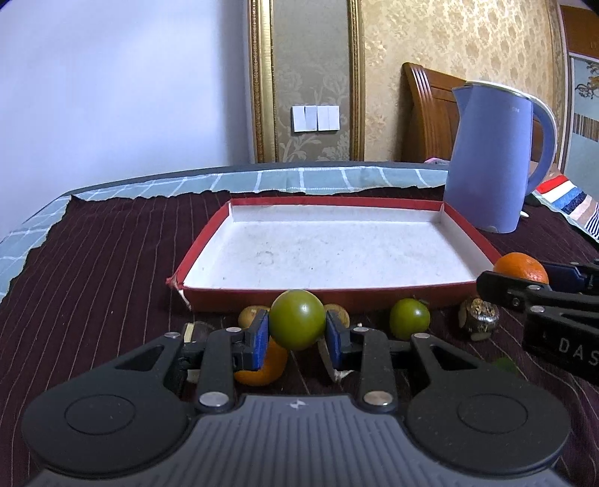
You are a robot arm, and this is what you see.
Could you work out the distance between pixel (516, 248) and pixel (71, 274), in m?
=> 0.629
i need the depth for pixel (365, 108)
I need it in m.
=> 0.982
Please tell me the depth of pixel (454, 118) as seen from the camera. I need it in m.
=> 1.003
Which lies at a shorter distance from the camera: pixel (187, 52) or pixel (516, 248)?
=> pixel (516, 248)
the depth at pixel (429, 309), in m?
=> 0.231
